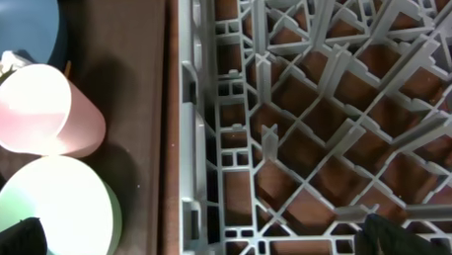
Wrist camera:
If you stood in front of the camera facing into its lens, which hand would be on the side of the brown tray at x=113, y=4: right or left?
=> right
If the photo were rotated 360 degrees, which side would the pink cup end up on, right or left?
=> left
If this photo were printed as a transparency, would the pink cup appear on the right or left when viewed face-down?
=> right
